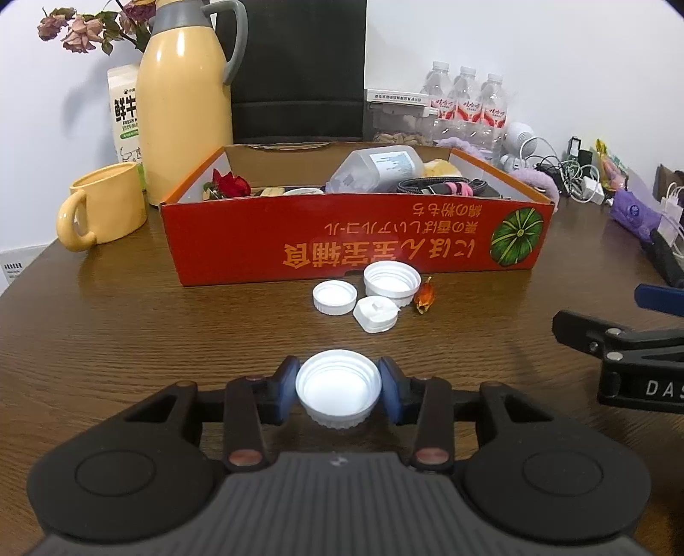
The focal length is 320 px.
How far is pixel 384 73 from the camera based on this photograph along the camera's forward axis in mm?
529

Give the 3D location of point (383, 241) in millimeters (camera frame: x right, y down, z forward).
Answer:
(32, -33, 234)

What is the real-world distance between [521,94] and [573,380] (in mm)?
682

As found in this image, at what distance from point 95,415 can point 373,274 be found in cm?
20.8

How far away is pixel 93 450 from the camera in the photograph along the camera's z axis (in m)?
0.05

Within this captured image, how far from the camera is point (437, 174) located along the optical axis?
1.165 ft

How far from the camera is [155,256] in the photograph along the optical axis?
0.28 m

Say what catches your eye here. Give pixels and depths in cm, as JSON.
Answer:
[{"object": "yellow mug", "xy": [100, 209], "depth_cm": 27.8}, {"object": "red cardboard box", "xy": [342, 247], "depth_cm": 23.2}, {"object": "yellow thermos", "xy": [183, 98], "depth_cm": 31.0}, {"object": "white bottle cap", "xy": [337, 387], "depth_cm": 13.2}, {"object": "small orange scrap", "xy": [425, 294], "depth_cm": 21.8}]

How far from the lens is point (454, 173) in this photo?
353 mm

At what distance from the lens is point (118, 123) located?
37.2 cm

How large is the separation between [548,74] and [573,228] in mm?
448

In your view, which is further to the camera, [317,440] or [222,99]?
[222,99]

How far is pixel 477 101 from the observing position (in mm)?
535

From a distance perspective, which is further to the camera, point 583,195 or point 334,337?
point 583,195

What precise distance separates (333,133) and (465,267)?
35.2 cm

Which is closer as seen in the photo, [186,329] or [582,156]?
[186,329]

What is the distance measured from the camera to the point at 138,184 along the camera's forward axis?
317 mm

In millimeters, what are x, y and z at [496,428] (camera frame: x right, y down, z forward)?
(40, 36, 69)
